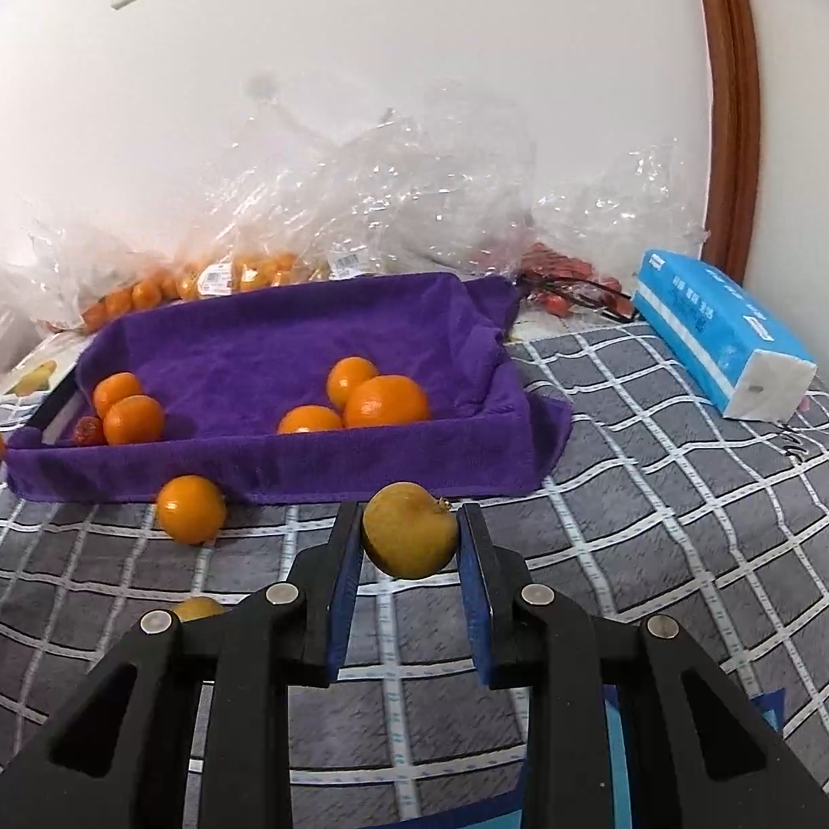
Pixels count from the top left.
| width (the yellowish fruit located at <411, 529>) | 2.5 cm. |
| the mandarin located at <381, 401> depth value | 19.7 cm. |
| the blue tissue pack located at <747, 361> → the mandarin located at <381, 401> length | 21.5 cm. |
| the blue tissue pack located at <747, 361> or the yellowish fruit located at <411, 529> in front | The yellowish fruit. |
